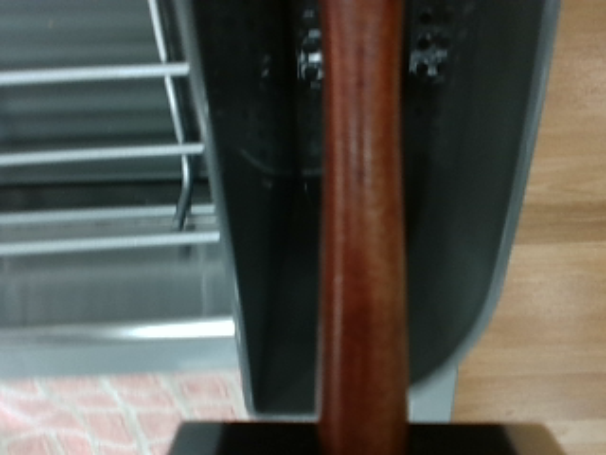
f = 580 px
Question: Where along the depth axis is the surface at x=266, y=129, counting from the camera? A rough figure will do.
Answer: 6 in

Question: checking depth order, the surface at x=125, y=114 or the surface at x=470, y=273 nearer the camera?
Answer: the surface at x=470, y=273

Question: Give me the depth of the surface at x=455, y=359. A rough figure will do.
Answer: 5 in

Question: How much distance separates the camera from the surface at x=294, y=137? A rough figure will do.
Answer: 8 in

Question: Depth of the surface at x=186, y=351 from the viewer? A rough figure will do.
Answer: 7 in

Question: What's the as-the-crow-flies distance from the surface at x=455, y=359 to the surface at x=186, y=351? A rough figure will do.
Answer: 3 in

Question: Depth reading at the surface at x=245, y=171? A rough figure will do.
Answer: 5 in

